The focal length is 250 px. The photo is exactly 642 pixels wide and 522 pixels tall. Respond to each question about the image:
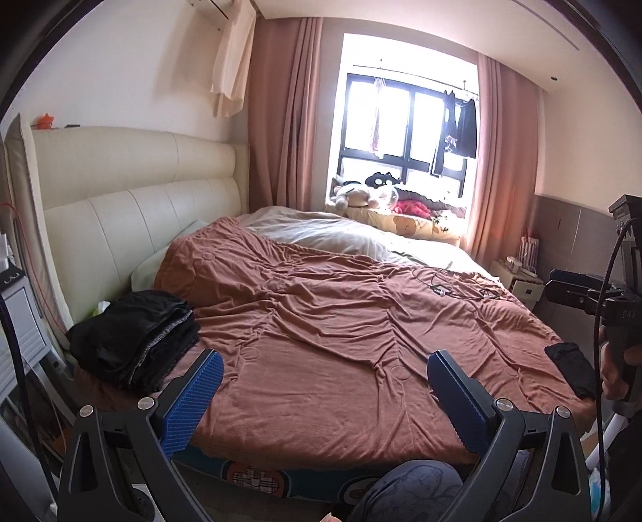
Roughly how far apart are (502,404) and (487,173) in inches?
83.74

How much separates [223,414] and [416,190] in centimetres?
224.6

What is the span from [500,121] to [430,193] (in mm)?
1026

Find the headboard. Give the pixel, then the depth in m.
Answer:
(133, 189), 0.720 m

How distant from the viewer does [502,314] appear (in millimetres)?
830

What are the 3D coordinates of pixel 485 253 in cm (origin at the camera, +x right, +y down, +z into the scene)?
(140.4, -21.2, 177.1)

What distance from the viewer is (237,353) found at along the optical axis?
0.58 m

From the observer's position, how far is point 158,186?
873 millimetres

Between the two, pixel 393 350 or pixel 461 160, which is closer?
pixel 393 350

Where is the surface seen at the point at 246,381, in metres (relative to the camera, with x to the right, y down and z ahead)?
(-0.167, 0.229, 0.499)

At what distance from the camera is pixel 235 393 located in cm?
45.8

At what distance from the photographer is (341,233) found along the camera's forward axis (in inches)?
54.93

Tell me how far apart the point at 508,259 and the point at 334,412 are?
6.222 ft

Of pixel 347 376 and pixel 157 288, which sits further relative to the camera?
pixel 157 288

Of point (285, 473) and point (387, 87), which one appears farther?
point (387, 87)

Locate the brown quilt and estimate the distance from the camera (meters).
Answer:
(341,321), 0.778 meters

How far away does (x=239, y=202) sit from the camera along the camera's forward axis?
1715 mm

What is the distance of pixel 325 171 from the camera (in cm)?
180.9

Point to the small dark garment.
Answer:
[572, 372]

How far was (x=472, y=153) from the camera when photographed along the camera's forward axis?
1819 millimetres
